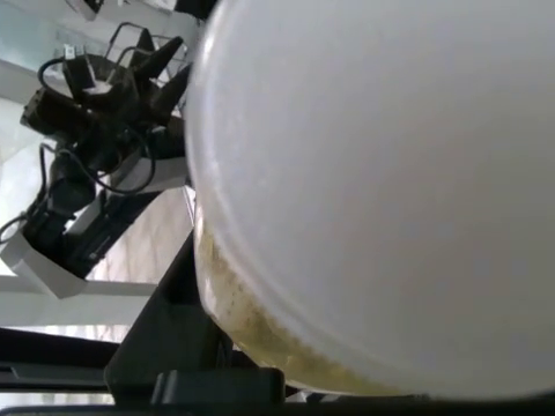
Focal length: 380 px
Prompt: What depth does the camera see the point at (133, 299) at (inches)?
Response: It's 65.2 inches away.

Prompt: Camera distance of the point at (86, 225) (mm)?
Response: The depth is 594 millimetres.

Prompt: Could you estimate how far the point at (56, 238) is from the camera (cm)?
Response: Its depth is about 59.3 centimetres.

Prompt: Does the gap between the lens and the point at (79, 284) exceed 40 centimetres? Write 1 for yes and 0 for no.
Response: 1

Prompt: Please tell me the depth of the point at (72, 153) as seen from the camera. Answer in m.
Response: Its depth is about 0.524 metres.

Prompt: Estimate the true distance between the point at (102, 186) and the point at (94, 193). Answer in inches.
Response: 0.8 inches or so.

